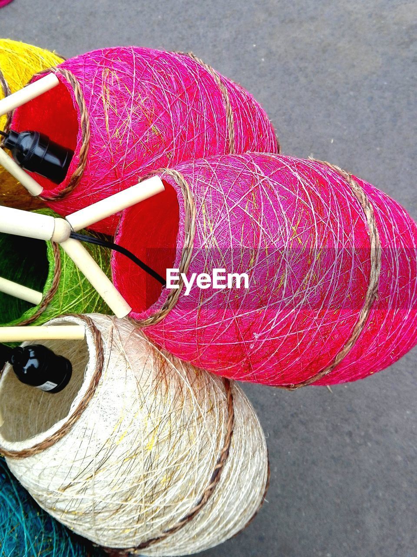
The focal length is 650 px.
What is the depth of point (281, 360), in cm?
68.3
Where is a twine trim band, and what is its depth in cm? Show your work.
Pixel: (372, 275)
Edges: (332, 370), (362, 188)
Span in pixels = √((362 − 332)² + (370 − 188)²) = 184 px
Physical span ≈ 19.4 cm
Depth = focal length × physical span / span in pixels = 650 × 19.4 / 184 = 68.5 cm
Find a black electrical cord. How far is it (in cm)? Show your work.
Pixel: (120, 251)
Edges: (71, 232), (165, 282)
Span in pixels = √((165 − 71)² + (282 − 232)²) = 106 px
Physical span ≈ 10.3 cm
Depth = focal length × physical span / span in pixels = 650 × 10.3 / 106 = 63.2 cm
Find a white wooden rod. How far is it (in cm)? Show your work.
Pixel: (115, 203)
Edges: (71, 224), (162, 181)
Span in pixels = √((162 − 71)² + (224 − 181)²) = 101 px
Physical span ≈ 9.5 cm
Depth = focal length × physical span / span in pixels = 650 × 9.5 / 101 = 61.1 cm
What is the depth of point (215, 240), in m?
0.631
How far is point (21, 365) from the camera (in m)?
0.708
